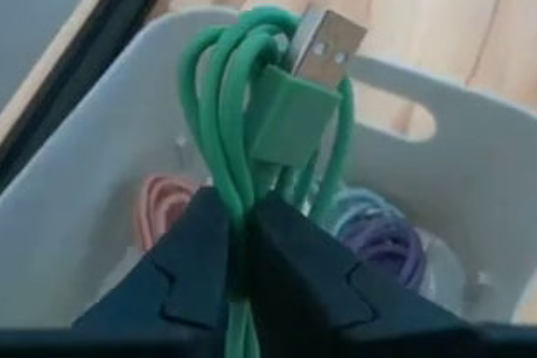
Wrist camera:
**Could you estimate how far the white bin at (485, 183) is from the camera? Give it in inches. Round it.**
Approx. 7 inches

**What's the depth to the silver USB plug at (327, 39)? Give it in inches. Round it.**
Approx. 4 inches

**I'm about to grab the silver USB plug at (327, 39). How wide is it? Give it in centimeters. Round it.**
Approx. 1 centimeter

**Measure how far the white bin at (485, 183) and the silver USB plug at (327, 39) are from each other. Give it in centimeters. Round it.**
Approx. 11 centimeters

